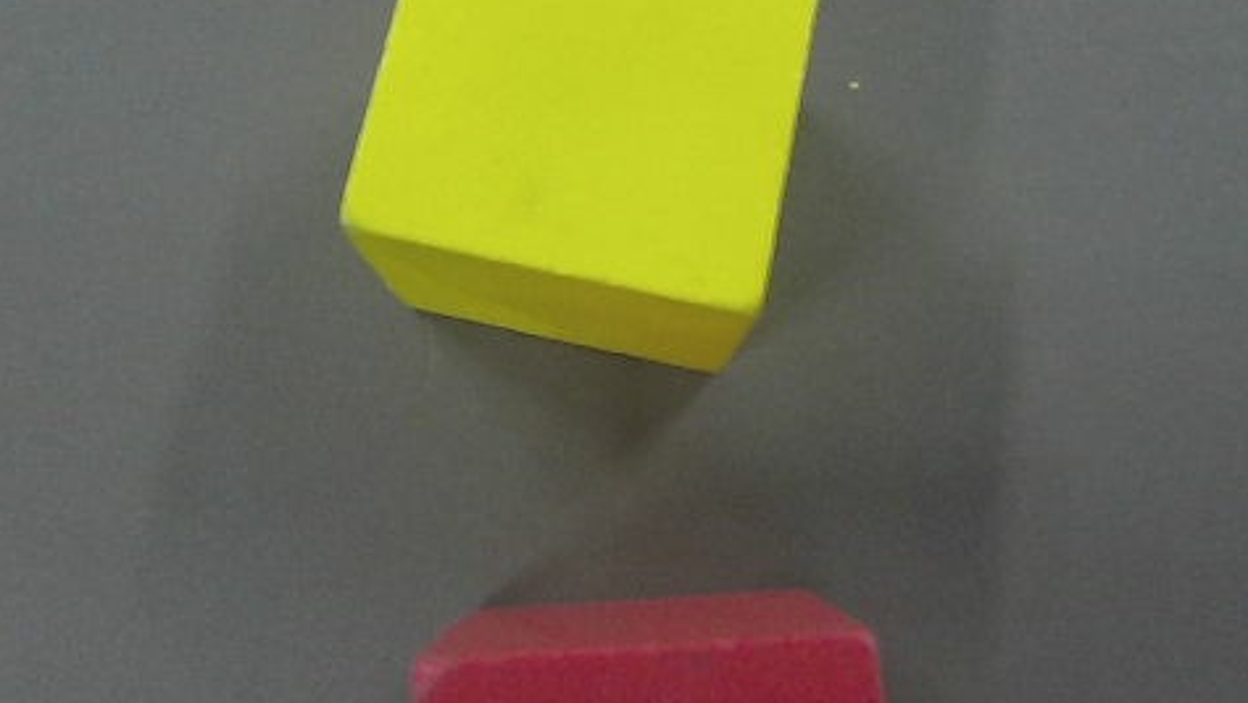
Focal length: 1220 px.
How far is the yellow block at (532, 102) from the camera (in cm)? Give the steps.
Actual size ~ 5.0 cm
Edge pixels: (380, 71), (787, 155)
Size in the image = sqrt((787 - 380)**2 + (155 - 71)**2) = 416 px
Depth = focal length * actual size / size in the image = 1220 * 5.0 / 416 = 14.7 cm
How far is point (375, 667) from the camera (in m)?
0.181
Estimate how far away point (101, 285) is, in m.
0.195
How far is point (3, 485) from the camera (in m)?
0.187
